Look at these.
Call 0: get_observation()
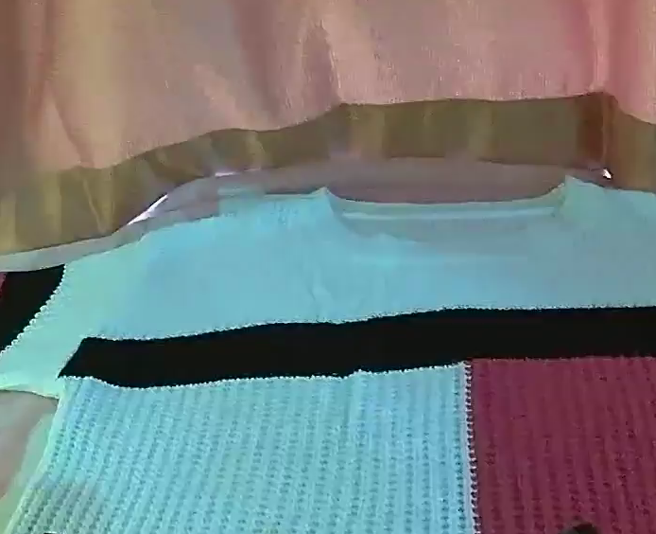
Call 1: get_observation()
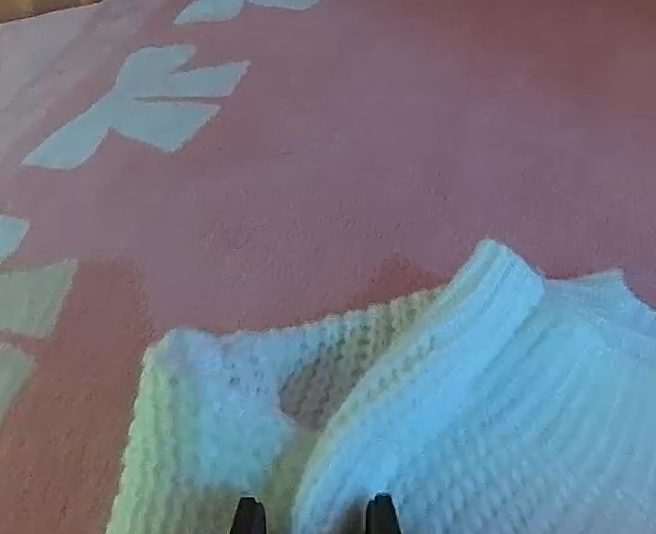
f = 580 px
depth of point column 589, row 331 6.4 inches
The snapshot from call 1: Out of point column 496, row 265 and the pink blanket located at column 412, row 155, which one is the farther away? the pink blanket located at column 412, row 155
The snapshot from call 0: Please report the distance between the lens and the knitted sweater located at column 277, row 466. 10.6 inches
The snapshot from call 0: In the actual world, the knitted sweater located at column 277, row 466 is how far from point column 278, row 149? 11.1 inches
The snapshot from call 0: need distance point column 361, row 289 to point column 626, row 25 11.2 inches
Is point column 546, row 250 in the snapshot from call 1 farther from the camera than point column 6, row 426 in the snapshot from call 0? nope
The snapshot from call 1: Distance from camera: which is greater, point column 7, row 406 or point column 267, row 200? point column 267, row 200
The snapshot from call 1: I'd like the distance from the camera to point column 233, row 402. 5.7 inches
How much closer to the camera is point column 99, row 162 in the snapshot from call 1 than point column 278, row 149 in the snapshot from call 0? 9.0 inches
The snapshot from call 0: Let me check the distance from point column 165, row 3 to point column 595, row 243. 13.6 inches
